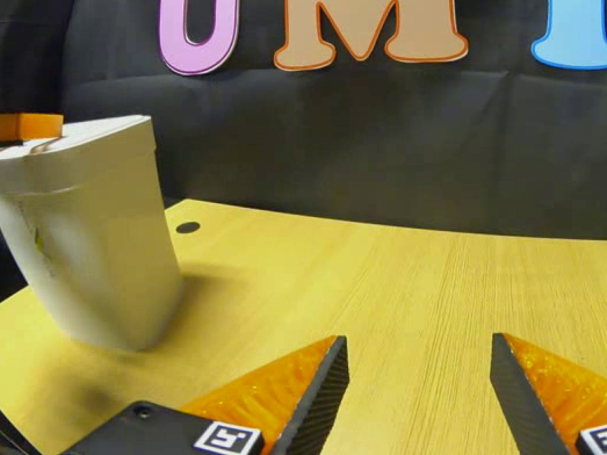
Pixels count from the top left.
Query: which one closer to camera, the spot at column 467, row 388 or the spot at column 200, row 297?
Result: The spot at column 467, row 388.
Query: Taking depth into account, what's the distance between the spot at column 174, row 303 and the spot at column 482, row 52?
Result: 654 millimetres.
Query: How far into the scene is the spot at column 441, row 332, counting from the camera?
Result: 419 millimetres.
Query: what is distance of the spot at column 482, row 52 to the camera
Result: 519 millimetres.
